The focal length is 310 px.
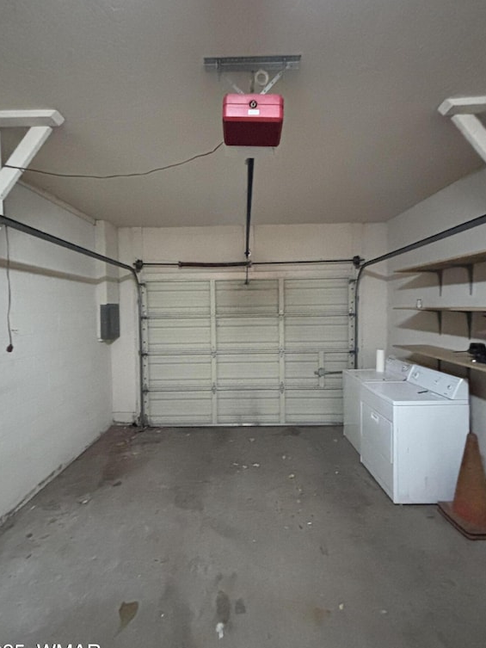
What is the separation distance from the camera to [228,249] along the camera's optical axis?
4.08 m

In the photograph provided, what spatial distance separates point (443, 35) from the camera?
122 cm

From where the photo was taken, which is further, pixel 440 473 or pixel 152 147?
pixel 440 473

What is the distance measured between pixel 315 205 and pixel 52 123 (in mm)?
2413

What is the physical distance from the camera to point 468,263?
256cm

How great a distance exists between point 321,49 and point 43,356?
9.69 ft

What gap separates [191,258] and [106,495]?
2.79 meters

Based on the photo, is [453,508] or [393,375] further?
[393,375]

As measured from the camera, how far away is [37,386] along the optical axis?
8.74 feet

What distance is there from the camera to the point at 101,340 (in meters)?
3.83

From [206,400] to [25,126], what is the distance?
334 cm

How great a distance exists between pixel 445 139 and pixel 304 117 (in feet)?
3.26

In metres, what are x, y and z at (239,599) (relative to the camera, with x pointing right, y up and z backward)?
(-0.02, -1.44, -1.65)

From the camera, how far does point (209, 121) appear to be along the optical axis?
1748mm

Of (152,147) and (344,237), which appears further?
(344,237)

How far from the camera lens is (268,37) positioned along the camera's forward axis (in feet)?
3.97

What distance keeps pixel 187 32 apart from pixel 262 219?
104 inches

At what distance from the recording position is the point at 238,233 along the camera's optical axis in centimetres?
407

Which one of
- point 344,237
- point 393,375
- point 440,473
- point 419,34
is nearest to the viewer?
point 419,34

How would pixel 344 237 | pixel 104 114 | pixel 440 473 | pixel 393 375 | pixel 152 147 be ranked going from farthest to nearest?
pixel 344 237, pixel 393 375, pixel 440 473, pixel 152 147, pixel 104 114

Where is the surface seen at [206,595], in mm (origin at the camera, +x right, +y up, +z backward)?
(-198, -1441, -1675)

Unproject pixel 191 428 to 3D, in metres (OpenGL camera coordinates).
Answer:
(-0.68, -1.38, -4.10)

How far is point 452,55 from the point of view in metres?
1.32
